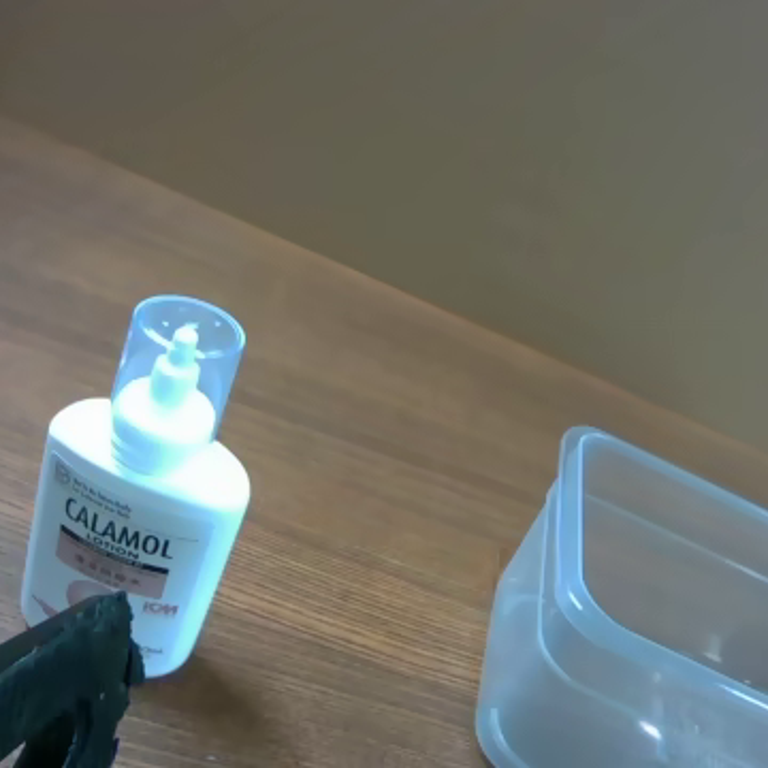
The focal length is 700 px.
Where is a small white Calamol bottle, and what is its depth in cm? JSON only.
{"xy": [144, 487], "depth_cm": 19.3}
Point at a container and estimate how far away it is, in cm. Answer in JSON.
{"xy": [662, 583], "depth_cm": 36.6}
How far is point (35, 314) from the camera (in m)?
0.376
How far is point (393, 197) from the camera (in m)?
0.574
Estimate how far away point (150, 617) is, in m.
0.219
